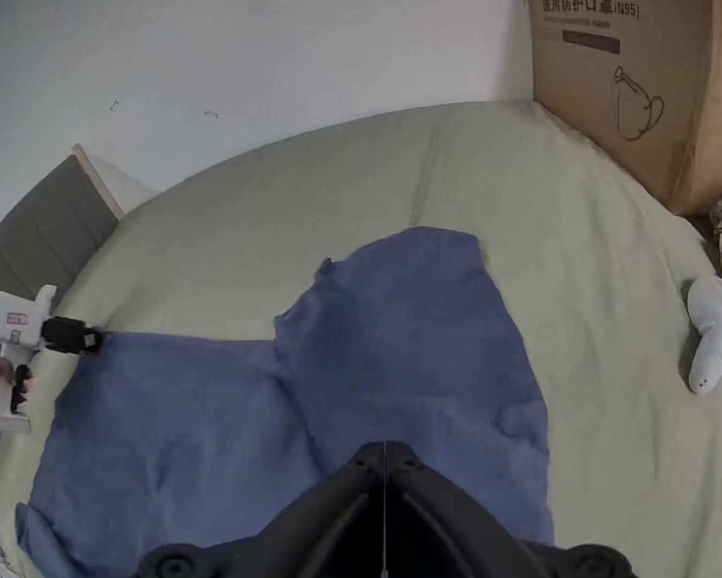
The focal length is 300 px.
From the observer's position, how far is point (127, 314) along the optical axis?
1.323 feet

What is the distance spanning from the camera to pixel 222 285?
14.35 inches

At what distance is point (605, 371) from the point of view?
0.170m

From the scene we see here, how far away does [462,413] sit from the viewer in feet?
0.595

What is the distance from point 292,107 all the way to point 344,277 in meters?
0.713

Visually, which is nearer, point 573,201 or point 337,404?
point 337,404

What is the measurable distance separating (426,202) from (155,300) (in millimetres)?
415

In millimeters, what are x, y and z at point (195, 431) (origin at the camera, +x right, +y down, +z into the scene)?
(-151, 122, 225)

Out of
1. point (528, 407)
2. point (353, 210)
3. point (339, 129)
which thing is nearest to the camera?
point (528, 407)

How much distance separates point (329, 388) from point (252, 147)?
86.8 centimetres

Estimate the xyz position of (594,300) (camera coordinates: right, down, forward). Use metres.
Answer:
(0.203, 0.005, 0.212)

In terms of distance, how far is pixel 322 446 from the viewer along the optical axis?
0.632ft

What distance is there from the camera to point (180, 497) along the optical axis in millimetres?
184

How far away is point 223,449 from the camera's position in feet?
0.678

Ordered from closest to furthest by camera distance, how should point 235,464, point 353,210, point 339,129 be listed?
point 235,464 → point 353,210 → point 339,129

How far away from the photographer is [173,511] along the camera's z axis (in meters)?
0.175

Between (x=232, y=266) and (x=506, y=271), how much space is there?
333mm

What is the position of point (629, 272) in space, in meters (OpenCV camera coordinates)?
(0.262, -0.024, 0.219)

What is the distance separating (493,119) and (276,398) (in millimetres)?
670

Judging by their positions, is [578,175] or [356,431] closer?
[356,431]

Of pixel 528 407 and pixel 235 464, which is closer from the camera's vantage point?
pixel 528 407

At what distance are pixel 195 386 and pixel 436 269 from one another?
0.258m

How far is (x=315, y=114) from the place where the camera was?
0.777 meters
